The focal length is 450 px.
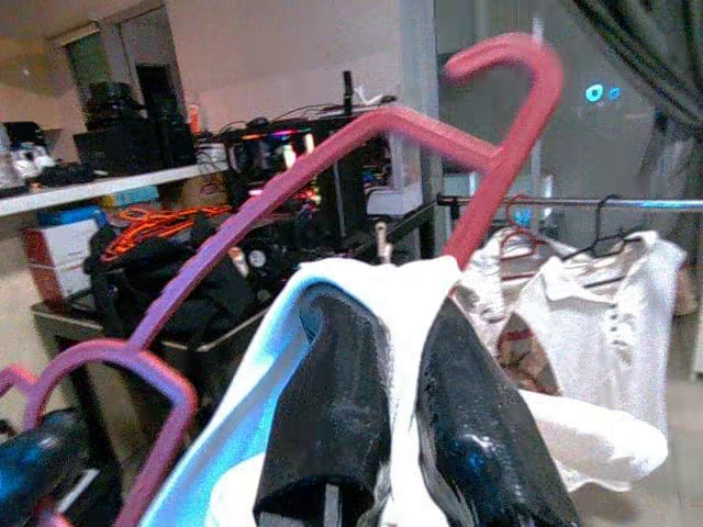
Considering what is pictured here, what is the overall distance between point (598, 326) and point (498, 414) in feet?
2.821

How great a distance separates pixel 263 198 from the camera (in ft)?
0.597

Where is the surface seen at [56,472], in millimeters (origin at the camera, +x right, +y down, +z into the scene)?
(-107, 78, 160)

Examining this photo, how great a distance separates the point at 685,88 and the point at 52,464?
181.8cm

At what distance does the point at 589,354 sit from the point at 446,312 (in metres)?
0.858

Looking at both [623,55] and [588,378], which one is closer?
[588,378]

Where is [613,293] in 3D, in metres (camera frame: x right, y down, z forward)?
(0.479, 0.063, 0.803)

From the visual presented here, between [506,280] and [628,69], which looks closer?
[506,280]

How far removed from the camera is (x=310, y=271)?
0.093 meters

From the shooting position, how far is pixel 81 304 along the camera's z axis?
1212 mm

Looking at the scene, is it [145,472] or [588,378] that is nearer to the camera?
[145,472]

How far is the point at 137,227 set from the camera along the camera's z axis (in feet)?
3.223

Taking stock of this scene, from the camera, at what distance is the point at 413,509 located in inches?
2.58

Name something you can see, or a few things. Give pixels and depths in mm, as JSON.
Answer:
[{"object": "rail", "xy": [571, 203], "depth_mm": 776}]

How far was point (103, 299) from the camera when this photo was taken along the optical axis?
90.9cm

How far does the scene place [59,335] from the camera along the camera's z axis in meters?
1.235

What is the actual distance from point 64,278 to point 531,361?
4.095 feet

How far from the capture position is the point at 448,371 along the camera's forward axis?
6.7 centimetres
